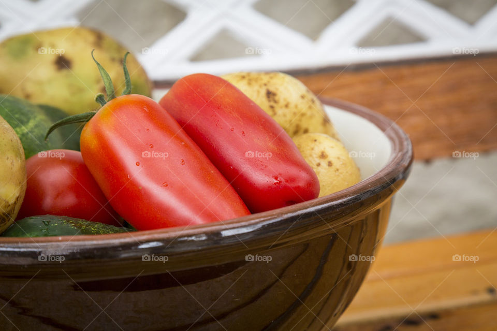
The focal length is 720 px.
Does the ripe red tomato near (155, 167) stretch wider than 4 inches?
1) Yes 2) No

2

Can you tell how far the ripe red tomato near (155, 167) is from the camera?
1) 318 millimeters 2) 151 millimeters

1

